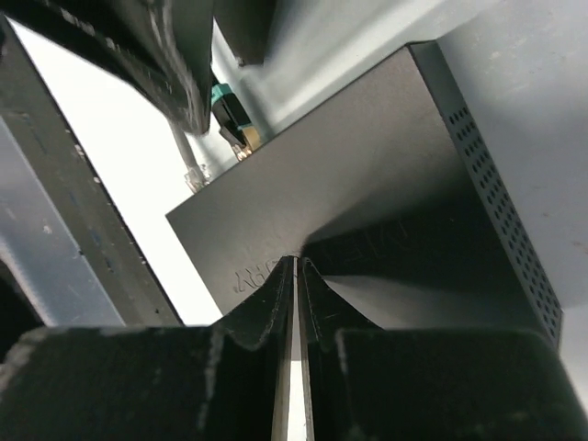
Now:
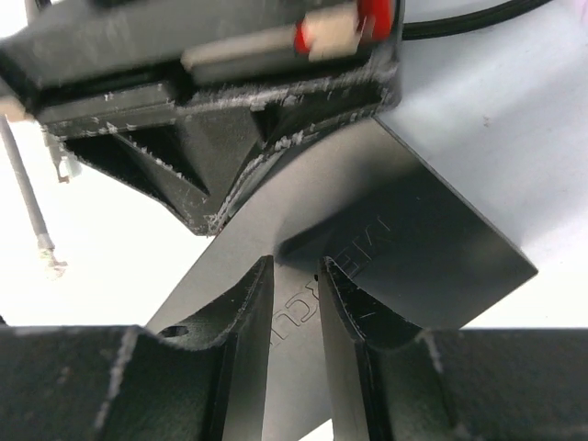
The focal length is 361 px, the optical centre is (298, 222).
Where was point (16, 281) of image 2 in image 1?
[127, 185]
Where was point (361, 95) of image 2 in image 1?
moved
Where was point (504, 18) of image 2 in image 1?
out of view
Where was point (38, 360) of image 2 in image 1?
on the gripper
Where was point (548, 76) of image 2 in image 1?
out of view
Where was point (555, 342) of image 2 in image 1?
on the gripper
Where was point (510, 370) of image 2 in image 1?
on the gripper
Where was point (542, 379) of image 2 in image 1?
on the gripper
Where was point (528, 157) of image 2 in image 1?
out of view
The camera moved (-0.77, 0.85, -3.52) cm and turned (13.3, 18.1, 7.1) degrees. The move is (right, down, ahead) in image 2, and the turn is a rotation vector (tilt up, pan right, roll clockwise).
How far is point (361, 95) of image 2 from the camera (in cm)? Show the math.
Match in image 1: it moved, so can't triangulate
Depth ≈ 8.4 cm
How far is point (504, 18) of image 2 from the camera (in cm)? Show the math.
Match in image 1: out of view, so can't triangulate
Depth ≈ 13.1 cm
